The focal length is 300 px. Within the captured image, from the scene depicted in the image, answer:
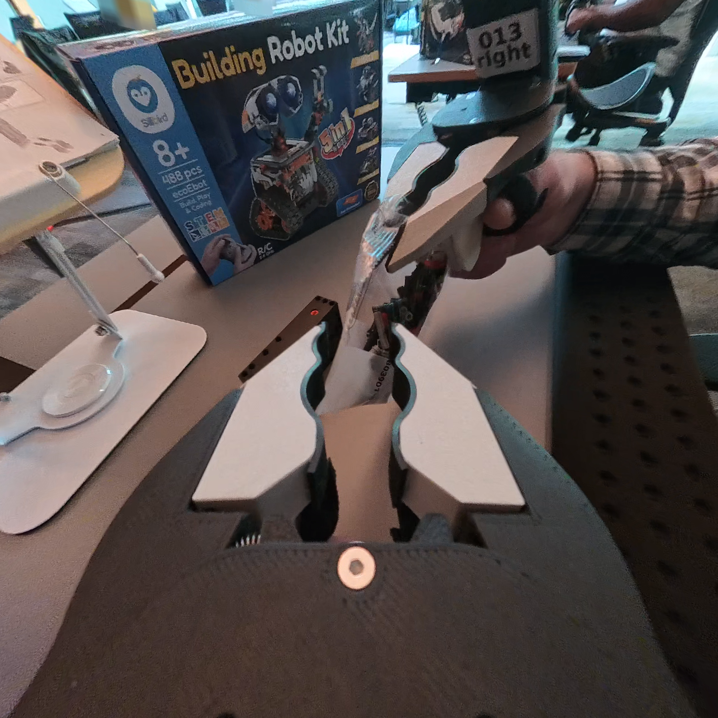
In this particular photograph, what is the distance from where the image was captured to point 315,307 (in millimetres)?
274

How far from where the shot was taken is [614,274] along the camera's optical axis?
30.9 cm

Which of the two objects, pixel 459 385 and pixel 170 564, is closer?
pixel 170 564

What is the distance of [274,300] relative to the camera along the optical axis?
14.77 inches

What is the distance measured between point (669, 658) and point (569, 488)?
0.558 ft

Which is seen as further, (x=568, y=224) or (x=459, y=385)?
(x=568, y=224)

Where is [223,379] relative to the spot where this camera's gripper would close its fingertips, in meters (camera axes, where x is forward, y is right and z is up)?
(0.153, -0.138, -0.036)

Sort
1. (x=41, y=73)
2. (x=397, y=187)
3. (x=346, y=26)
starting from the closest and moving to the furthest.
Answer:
1. (x=397, y=187)
2. (x=41, y=73)
3. (x=346, y=26)

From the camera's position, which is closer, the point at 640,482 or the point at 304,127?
the point at 640,482

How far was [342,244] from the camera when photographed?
1.437 ft

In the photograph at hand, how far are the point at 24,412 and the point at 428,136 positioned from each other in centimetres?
44.1

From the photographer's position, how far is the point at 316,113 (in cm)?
36.0

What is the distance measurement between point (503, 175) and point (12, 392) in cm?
49.1

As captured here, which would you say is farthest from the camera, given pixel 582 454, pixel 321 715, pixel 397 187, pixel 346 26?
pixel 346 26

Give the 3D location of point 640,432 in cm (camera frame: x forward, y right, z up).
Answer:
(20.8, 19.4, -5.1)

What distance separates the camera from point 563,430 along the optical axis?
0.223 m

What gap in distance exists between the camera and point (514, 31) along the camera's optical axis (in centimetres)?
17.1

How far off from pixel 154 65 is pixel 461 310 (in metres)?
0.350

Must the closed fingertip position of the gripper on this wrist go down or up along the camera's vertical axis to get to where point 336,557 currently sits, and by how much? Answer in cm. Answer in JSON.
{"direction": "down", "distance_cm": 4.9}

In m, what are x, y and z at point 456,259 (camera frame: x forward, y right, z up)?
(0.190, 0.061, 0.062)

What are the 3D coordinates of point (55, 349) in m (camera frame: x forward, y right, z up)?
(0.363, -0.365, 0.011)

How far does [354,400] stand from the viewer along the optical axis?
165 mm

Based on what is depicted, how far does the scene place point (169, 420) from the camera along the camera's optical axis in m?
0.282

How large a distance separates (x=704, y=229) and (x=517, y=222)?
23.1 cm

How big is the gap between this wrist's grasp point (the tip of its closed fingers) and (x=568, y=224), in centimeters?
23.1

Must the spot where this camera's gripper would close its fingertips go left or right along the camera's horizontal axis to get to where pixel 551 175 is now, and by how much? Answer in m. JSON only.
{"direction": "right", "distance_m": 0.129}

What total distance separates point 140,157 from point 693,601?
0.502 metres
